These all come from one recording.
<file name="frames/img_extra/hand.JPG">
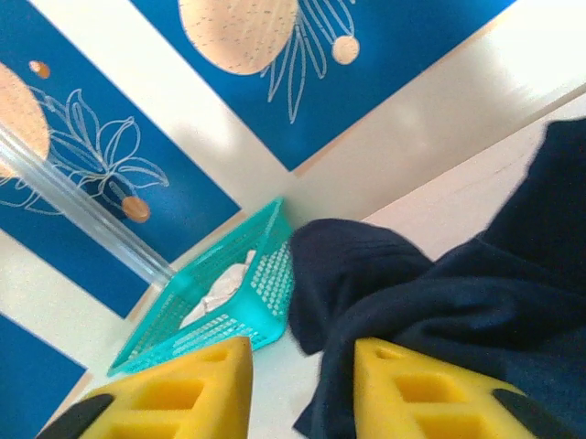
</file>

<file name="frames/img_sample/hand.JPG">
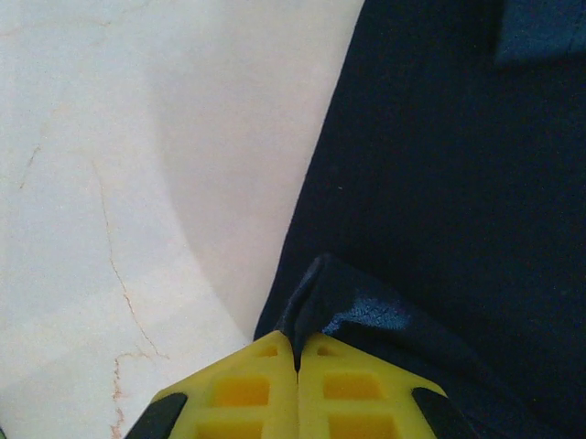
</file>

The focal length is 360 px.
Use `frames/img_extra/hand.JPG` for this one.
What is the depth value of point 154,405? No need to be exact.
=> 0.06 metres
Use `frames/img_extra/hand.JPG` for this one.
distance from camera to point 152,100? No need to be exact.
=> 0.58 metres
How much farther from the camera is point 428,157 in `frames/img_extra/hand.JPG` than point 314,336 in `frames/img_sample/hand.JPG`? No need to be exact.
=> 0.44 metres
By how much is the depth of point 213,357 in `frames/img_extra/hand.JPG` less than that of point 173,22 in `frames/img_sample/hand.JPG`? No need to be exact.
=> 0.05 metres
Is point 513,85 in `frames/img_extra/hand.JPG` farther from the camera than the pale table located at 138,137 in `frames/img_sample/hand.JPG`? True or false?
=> True
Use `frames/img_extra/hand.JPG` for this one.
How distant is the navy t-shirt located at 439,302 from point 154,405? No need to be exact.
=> 0.07 metres
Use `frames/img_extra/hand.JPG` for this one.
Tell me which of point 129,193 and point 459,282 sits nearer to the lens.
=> Point 459,282
